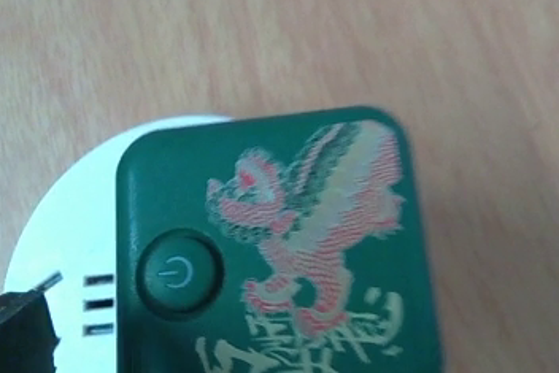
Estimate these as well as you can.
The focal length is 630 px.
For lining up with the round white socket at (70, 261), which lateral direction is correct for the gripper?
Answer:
Left.
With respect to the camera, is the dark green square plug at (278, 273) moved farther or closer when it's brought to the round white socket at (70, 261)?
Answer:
Farther.
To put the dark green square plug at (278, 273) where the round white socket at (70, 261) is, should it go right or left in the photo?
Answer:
Left.
